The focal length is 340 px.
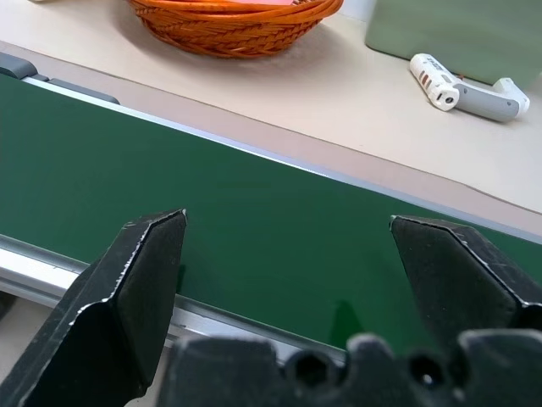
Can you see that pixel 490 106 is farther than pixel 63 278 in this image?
Yes

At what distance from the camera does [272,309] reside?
0.352ft

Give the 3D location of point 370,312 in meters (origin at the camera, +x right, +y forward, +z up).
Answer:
(0.035, 0.110, -0.036)

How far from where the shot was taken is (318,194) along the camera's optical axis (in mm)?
145

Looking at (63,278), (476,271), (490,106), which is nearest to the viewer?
(476,271)

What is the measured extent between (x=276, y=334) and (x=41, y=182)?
102 millimetres

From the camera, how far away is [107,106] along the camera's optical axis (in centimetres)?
15.3

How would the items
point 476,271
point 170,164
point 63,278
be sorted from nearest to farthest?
point 476,271
point 63,278
point 170,164

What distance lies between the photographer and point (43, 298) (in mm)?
103

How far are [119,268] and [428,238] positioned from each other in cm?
7.1

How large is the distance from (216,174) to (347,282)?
6.9 cm

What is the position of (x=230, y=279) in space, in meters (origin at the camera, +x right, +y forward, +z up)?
(-0.012, 0.110, -0.025)

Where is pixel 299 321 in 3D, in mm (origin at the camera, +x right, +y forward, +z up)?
(11, 107, -38)

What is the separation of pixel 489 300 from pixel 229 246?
76 millimetres

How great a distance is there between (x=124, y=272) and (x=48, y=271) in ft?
0.20

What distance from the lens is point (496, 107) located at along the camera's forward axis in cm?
34.3

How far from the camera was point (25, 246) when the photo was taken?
0.365ft

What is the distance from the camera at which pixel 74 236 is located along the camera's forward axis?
0.11m

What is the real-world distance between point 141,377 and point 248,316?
44mm

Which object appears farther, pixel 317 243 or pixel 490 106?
pixel 490 106

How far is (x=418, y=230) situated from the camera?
88mm

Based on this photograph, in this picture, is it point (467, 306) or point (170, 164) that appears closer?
point (467, 306)

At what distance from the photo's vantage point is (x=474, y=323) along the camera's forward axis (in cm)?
6.7
